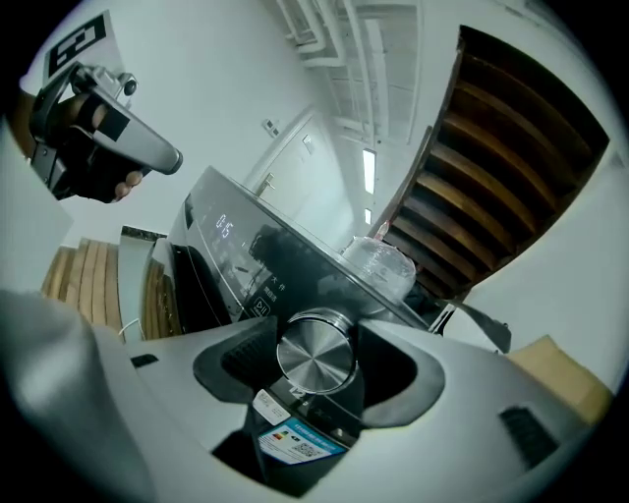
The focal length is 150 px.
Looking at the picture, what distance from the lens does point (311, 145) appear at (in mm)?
1733

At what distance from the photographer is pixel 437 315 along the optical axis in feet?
2.754

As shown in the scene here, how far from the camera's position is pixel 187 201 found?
294 millimetres

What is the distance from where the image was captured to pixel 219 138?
0.945m

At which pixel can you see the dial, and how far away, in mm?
(317, 357), 85 mm

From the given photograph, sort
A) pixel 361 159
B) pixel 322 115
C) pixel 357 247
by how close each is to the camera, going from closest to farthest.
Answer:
pixel 357 247 → pixel 322 115 → pixel 361 159

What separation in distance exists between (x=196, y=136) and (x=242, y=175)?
57.9cm

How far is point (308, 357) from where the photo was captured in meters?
0.087

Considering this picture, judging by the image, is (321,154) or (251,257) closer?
(251,257)

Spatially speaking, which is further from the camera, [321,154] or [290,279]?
[321,154]

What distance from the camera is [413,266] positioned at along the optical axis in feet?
2.822

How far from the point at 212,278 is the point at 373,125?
2092 millimetres

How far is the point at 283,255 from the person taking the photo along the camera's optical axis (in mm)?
133

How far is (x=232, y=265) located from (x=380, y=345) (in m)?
0.155

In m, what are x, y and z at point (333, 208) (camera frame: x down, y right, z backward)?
(-0.914, 0.411, -3.267)

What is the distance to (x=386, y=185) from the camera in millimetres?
2632

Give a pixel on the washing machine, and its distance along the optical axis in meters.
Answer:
(227, 264), 0.155 meters

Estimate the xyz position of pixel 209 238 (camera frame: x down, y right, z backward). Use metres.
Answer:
(-0.016, -0.149, -0.184)

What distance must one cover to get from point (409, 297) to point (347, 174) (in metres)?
2.523
